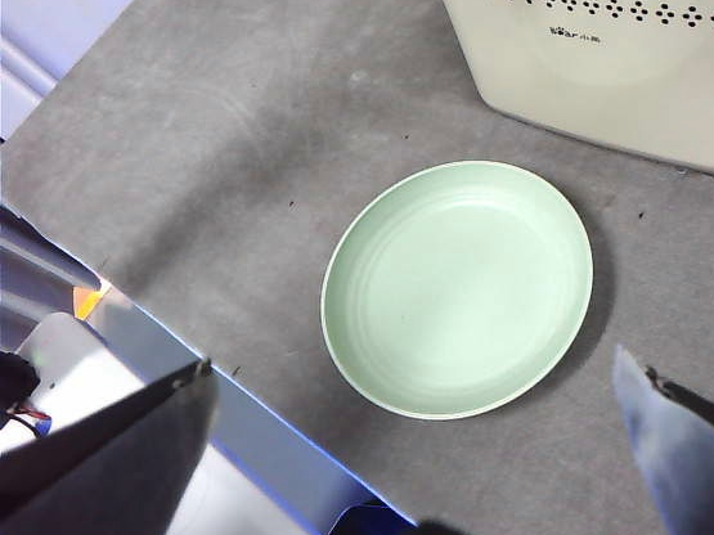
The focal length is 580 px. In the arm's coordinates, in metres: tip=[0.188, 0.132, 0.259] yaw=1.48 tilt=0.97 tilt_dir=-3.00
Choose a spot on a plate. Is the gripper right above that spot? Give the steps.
Plate: pixel (457, 283)
Going straight down, the gripper lands at: (551, 527)
Offset right in the picture ≈ -0.048 m
Offset up in the picture ≈ 0.162 m
Picture right, in the arm's axes = (cos(yaw), sin(yaw)) = (cos(1.48), sin(1.48)) = (0.091, 0.996)
Picture up, in the arm's axes = (-sin(yaw), cos(yaw)) = (-0.996, 0.091)
Move = offset right × picture right + offset up × picture up = -0.048 × (0.091, 0.996) + 0.162 × (-0.996, 0.091) = (-0.166, -0.033) m
Goal = tip + move = (0.188, 0.132) + (-0.166, -0.033) = (0.022, 0.099) m
Distance to move = √((-0.166)² + (-0.033)²) = 0.169 m
Lined up (within 0.02 m)? 0.169 ≥ 0.02, so no
